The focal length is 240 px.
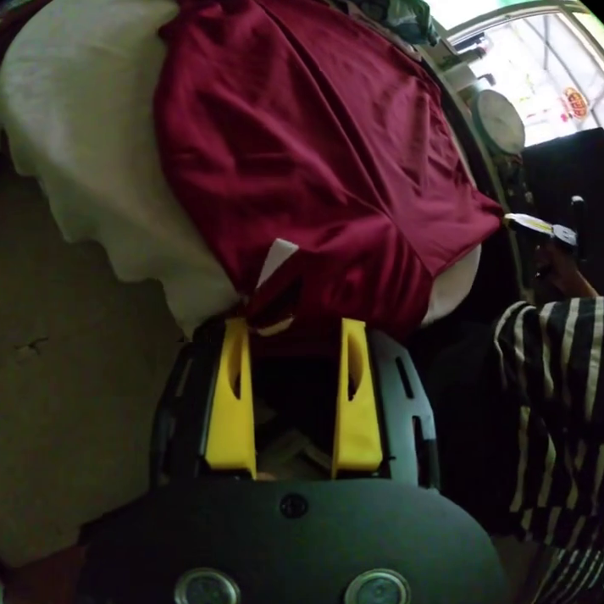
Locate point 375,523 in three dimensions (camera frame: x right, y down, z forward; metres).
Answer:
(0.017, 0.049, 0.038)

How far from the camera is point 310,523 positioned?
1.51 inches

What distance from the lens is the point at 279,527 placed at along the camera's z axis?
37 millimetres

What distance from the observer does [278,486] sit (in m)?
0.046

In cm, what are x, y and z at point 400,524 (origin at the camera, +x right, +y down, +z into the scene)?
(2.3, 5.0, 3.7)

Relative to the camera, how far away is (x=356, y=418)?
70mm

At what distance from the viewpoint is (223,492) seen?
0.043 metres

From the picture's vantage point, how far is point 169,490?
0.043 metres

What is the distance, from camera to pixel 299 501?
0.145 feet

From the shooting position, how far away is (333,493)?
0.044 m

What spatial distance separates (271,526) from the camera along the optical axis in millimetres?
37

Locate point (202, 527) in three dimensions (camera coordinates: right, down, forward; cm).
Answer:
(-2.2, 5.0, 3.5)
